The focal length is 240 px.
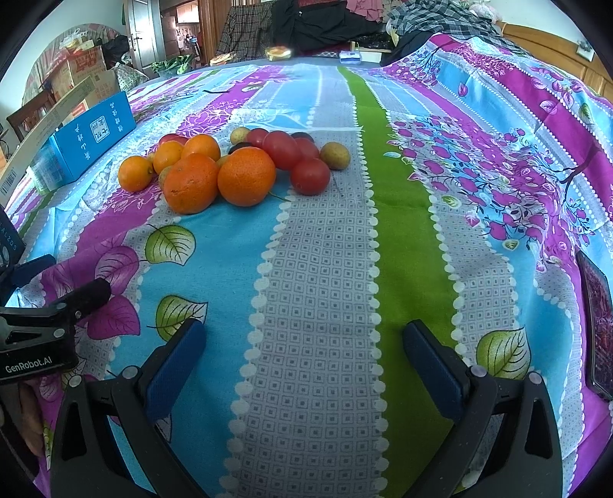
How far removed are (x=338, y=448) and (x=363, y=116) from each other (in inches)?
13.20

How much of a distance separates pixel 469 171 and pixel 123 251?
32.4 centimetres

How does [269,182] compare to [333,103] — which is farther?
[333,103]

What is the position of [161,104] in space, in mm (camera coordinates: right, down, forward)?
(-329, -343, 378)

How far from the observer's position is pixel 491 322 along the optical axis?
96 mm

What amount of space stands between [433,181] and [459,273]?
0.096 m

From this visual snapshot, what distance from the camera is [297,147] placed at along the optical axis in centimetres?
16.0

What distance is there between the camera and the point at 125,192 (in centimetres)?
17.9

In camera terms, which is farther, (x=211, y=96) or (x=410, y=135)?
(x=211, y=96)

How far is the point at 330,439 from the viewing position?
0.071m

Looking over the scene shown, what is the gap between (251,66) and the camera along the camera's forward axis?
60.5cm

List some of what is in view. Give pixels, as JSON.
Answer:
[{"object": "phone", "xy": [597, 321]}, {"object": "blue carton", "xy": [83, 140]}]

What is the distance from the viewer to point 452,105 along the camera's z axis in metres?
0.373

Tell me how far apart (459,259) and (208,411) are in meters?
0.157

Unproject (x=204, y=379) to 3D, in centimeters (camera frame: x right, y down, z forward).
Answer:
(-4.6, 5.6, 8.8)

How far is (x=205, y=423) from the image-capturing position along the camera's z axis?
75 millimetres

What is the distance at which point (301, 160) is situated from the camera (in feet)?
0.517

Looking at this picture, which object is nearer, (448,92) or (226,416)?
(226,416)
